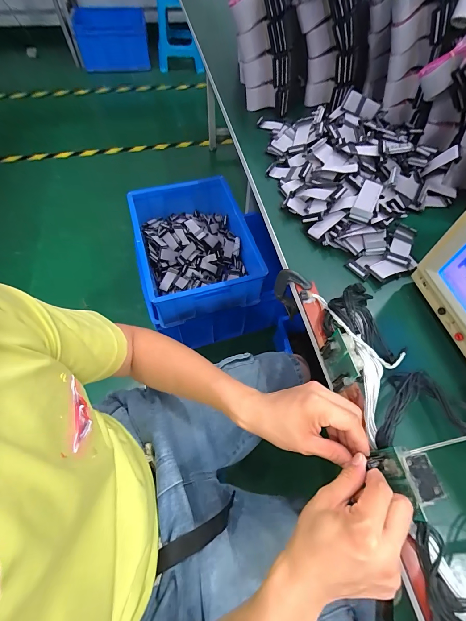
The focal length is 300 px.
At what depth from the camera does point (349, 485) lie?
294 millimetres

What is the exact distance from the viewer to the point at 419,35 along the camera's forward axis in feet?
1.958

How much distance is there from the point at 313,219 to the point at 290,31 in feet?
1.447

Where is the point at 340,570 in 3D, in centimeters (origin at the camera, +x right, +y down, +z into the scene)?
(9.0, 21.8, 24.8)

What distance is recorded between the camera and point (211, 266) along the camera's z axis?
105.9cm

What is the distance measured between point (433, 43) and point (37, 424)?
2.997ft

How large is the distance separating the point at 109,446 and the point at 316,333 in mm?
313

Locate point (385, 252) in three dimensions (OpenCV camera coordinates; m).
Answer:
(0.265, -0.100, 0.513)

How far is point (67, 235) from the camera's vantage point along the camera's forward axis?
76.42 inches

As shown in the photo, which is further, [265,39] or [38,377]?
[265,39]

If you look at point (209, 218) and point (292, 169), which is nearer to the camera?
point (292, 169)

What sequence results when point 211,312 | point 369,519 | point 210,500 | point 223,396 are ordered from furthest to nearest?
point 211,312, point 210,500, point 223,396, point 369,519

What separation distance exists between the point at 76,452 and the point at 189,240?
0.861 m

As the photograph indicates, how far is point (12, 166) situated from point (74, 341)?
237.8 cm

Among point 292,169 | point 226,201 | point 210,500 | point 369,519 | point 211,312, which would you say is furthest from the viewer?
point 226,201

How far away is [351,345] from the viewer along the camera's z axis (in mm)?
366

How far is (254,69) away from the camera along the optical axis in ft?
2.525

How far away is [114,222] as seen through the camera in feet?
6.160

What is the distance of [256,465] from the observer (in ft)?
3.301

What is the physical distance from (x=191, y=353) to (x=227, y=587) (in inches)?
12.33

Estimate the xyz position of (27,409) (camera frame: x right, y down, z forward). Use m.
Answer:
(-0.163, 0.078, 0.235)

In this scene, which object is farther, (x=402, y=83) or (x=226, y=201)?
(x=226, y=201)

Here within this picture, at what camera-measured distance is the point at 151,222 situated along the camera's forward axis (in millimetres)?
1127
